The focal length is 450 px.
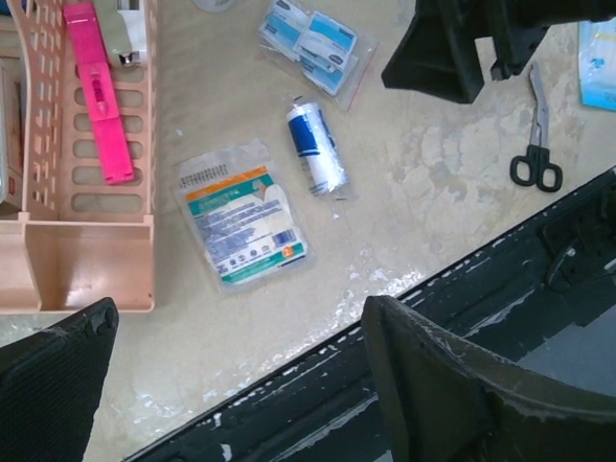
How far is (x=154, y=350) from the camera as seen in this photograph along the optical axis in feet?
1.226

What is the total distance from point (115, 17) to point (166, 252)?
8.00 inches

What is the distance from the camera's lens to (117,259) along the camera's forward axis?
37.0 centimetres

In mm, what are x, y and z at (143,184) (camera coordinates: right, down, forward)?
(-143, -40, 381)

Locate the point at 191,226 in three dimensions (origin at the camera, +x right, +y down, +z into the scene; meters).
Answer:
(-0.102, -0.004, 0.387)

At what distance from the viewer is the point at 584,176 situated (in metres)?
0.521

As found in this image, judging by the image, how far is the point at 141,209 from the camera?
0.379 meters

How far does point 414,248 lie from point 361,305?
80mm

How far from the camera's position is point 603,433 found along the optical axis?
0.176ft

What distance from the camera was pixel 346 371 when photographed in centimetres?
41.6

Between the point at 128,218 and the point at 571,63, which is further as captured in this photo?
the point at 571,63

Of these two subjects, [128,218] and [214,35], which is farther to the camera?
[214,35]

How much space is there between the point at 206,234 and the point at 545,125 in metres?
0.389

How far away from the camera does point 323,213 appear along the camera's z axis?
0.430 m

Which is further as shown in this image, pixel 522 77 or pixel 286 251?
pixel 522 77

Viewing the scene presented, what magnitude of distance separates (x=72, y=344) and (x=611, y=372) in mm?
547

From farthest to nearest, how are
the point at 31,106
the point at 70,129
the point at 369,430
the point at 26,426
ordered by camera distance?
the point at 369,430
the point at 70,129
the point at 31,106
the point at 26,426

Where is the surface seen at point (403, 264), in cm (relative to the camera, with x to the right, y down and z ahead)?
(9.2, 3.3, 44.7)

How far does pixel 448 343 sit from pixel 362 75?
39.5 cm

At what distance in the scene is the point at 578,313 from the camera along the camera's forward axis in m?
0.488

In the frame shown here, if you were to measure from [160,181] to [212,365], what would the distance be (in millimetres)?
168

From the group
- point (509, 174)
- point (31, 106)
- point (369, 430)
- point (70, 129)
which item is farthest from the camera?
point (509, 174)

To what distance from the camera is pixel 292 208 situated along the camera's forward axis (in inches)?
16.57
